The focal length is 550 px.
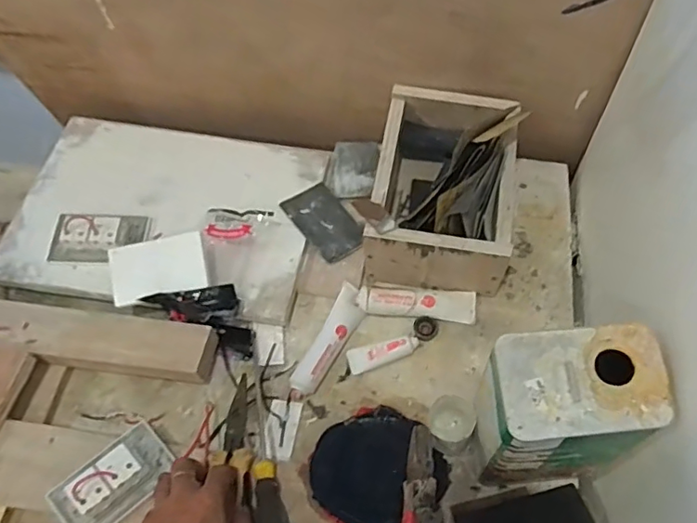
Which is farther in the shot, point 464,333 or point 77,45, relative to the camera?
point 77,45

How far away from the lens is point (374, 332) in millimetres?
787

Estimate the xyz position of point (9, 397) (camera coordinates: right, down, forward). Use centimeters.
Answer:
(-38.5, 16.3, 70.2)

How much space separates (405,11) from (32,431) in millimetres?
687

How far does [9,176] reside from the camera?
0.991m

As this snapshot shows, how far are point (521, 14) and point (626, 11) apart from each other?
5.31 inches

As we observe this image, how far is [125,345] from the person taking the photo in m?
0.735

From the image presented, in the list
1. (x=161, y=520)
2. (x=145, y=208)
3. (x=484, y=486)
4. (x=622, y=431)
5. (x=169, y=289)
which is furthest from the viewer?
(x=145, y=208)

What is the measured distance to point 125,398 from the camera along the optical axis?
2.494 feet

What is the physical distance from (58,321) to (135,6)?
1.499 ft

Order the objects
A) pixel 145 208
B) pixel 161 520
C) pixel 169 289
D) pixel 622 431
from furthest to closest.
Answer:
pixel 145 208, pixel 169 289, pixel 161 520, pixel 622 431

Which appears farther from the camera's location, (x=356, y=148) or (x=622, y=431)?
(x=356, y=148)

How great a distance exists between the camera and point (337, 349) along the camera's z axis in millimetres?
748

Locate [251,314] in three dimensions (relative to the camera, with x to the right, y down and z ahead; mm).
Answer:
(-126, 76, 772)

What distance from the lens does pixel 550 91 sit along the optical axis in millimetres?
838

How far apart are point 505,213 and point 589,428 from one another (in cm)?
35.9

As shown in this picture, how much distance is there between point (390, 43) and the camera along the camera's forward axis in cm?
79.4

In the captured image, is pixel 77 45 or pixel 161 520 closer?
pixel 161 520

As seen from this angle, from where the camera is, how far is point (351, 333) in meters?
0.777

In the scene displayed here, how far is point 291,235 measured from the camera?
83.0cm

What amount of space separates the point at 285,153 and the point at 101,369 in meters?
0.419

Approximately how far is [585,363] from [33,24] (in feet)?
2.889

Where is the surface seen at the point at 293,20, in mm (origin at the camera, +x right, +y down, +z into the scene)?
(-67, -333, 842)
